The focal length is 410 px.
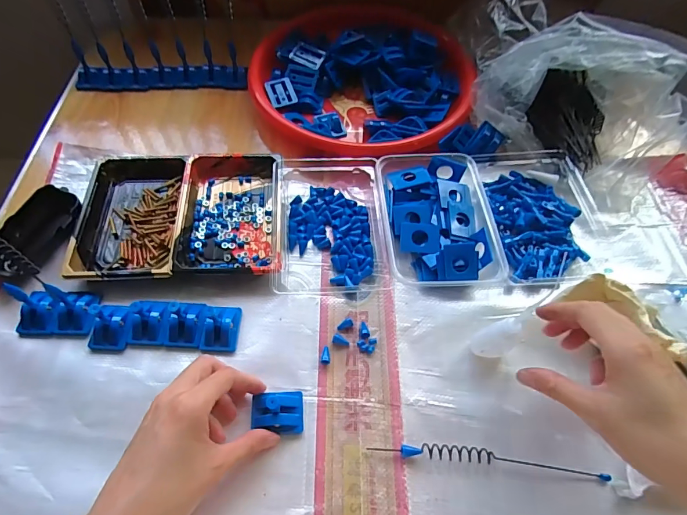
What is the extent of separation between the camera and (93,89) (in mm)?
571

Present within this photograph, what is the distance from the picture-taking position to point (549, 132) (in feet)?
1.717

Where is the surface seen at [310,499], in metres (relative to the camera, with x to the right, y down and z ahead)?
(-0.027, 0.191, 0.321)

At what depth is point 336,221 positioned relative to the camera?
45.8 centimetres

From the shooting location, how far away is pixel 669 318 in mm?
427

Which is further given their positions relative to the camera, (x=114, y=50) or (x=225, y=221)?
(x=114, y=50)

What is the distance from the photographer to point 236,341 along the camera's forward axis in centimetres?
38.4

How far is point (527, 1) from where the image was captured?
1.696ft

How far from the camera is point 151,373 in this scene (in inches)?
14.33

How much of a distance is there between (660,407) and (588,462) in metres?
0.119

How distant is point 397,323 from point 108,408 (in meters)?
0.272

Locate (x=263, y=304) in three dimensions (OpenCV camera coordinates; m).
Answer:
(-0.082, 0.048, 0.408)

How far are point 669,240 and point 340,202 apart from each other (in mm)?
373

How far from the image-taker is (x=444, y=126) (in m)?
0.509

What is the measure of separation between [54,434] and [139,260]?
0.569ft

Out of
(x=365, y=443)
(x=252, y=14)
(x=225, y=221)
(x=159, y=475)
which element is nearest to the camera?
(x=159, y=475)

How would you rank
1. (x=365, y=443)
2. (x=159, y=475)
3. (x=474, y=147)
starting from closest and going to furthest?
(x=159, y=475) → (x=365, y=443) → (x=474, y=147)

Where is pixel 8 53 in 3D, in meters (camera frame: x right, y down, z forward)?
(-1.002, -0.611, 1.176)

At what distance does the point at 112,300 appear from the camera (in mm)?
403

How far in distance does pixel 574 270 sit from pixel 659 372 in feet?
0.660

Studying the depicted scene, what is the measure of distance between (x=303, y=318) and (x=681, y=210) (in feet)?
1.504

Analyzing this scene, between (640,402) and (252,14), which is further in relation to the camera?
(252,14)

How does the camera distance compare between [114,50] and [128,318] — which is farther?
[114,50]
